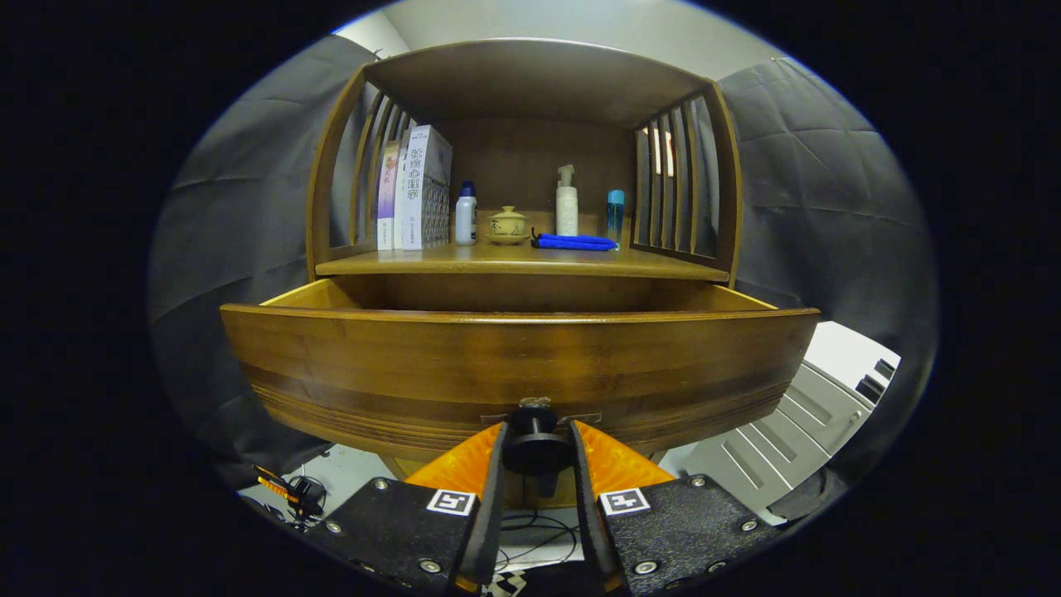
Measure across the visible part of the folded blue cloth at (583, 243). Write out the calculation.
Physical size ~ 14.4 cm
Edges: (532, 240), (616, 245)
Size in the image = sqrt((616 - 532)**2 + (245 - 240)**2) = 84 px
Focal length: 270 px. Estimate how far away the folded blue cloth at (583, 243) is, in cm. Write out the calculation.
Depth = focal length * physical size / size in the image = 270 * 14.4 / 84 = 46.3 cm
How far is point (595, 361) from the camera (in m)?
0.141
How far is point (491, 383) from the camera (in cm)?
14.1
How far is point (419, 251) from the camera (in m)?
0.369
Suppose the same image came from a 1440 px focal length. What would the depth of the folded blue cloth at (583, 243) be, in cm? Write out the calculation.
Depth = focal length * physical size / size in the image = 1440 * 14.4 / 84 = 246.9 cm
